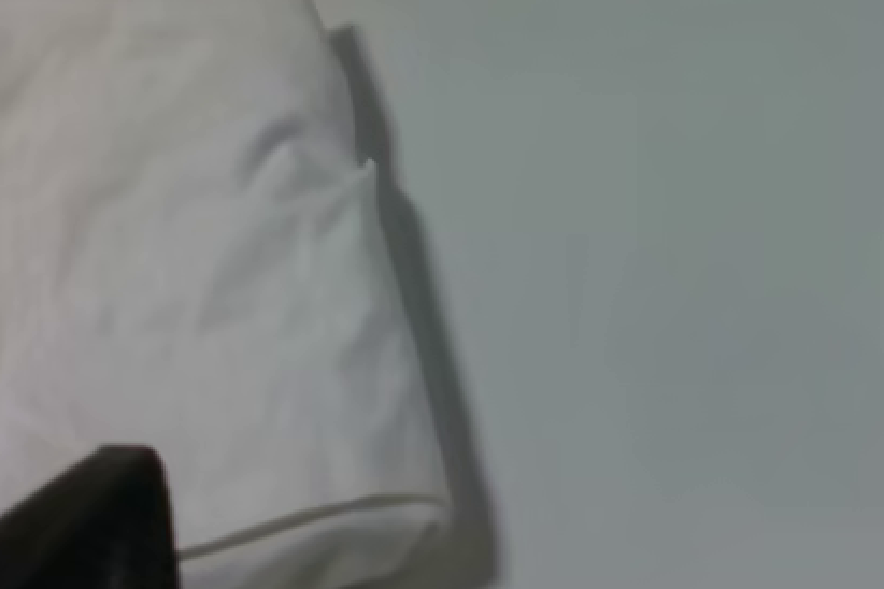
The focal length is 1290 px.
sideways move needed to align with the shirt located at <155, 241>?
0.152 m left

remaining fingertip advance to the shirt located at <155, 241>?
0.282 m

